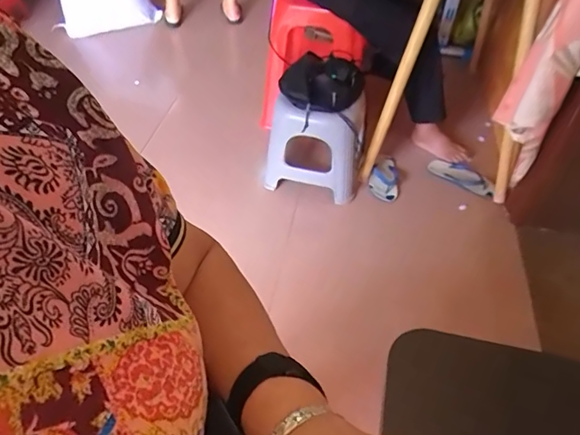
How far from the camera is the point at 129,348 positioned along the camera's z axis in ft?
0.721

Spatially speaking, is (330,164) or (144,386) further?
(330,164)

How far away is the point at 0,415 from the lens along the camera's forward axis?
0.167 m

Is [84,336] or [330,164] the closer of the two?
[84,336]

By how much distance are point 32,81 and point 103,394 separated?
15.3 centimetres

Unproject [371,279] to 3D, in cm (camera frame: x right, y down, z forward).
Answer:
(31.5, 24.2, 173.9)

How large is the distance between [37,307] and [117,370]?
4.7cm

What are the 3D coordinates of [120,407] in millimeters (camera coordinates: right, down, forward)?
(-76, 86, 202)

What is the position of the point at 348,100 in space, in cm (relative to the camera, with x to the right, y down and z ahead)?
(17.0, -33.6, 129.2)

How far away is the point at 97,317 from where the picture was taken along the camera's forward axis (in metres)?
0.210

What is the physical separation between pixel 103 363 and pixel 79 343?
0.048 ft

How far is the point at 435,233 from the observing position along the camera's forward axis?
1550mm

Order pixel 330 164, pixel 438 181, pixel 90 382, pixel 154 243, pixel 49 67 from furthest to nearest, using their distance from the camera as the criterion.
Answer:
pixel 438 181, pixel 330 164, pixel 154 243, pixel 49 67, pixel 90 382

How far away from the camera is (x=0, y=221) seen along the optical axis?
7.01 inches

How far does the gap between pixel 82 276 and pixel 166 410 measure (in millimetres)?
76

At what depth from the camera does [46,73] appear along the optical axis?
0.222m

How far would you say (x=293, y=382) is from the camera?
264mm

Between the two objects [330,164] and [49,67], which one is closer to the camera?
[49,67]

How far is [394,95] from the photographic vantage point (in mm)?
1451

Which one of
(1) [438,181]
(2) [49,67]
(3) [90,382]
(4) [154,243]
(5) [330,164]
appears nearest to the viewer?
(3) [90,382]

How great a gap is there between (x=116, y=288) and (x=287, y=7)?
1442mm

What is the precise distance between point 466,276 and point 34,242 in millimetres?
1470

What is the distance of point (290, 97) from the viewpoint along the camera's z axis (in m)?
1.322
